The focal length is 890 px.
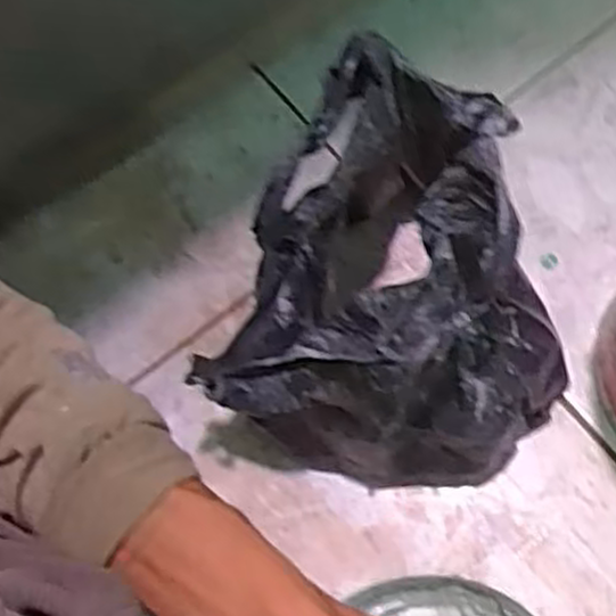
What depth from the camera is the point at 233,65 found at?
0.762 meters

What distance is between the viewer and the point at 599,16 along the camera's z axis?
726 millimetres

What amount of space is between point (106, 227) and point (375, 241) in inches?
8.29

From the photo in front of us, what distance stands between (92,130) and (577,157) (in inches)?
14.64

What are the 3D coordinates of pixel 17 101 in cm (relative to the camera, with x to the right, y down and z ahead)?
(-19.2, -13.8, 64.3)

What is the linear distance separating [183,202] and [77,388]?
34.9 centimetres

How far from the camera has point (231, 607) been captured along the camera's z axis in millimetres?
347

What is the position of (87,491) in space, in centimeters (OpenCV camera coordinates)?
(-8.7, 7.4, 36.7)

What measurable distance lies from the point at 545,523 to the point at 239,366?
24.1cm

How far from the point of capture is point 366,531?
60.9cm

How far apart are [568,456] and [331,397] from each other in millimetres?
198

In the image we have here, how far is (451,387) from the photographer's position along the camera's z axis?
0.540m

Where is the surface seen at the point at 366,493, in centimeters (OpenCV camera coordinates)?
(4.1, 13.1, 61.9)

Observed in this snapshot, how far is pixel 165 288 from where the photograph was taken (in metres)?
0.698

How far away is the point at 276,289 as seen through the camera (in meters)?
0.541

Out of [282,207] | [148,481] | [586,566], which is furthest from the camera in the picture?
[586,566]

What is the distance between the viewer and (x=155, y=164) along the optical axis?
725mm

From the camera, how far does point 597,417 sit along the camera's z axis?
62.5cm

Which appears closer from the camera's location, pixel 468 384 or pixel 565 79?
pixel 468 384

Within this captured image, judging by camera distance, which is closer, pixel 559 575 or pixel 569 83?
pixel 559 575

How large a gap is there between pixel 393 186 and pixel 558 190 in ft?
0.627

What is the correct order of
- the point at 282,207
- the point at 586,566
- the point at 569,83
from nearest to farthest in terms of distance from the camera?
the point at 282,207 < the point at 586,566 < the point at 569,83

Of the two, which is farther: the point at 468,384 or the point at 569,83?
the point at 569,83
